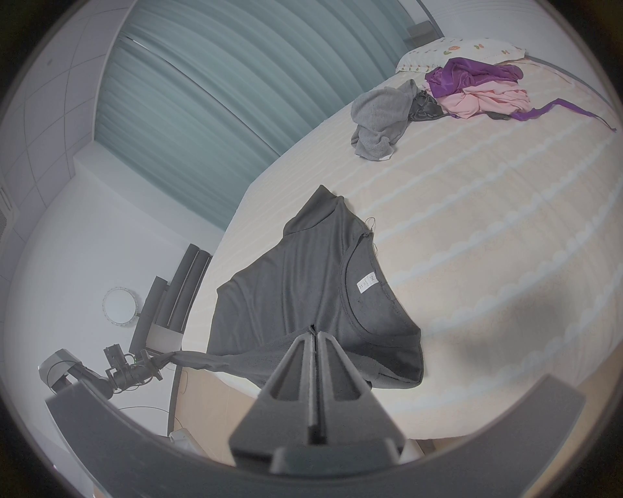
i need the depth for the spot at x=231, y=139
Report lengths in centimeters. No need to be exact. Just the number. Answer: 141
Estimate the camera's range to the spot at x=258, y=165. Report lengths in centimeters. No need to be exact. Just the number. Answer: 166
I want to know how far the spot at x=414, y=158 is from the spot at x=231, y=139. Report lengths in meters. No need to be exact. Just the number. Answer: 1.77
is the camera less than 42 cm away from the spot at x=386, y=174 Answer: yes
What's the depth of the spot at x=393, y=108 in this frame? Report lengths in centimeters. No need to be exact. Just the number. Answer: 33
